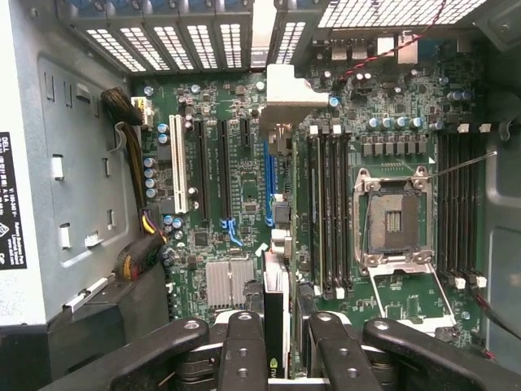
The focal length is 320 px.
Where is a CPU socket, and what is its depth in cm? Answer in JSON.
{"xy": [391, 207], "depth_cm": 30.2}
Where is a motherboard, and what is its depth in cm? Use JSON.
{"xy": [350, 191], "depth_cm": 30.1}
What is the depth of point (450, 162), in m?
0.30
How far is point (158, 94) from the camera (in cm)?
28.7
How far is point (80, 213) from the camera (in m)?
0.20
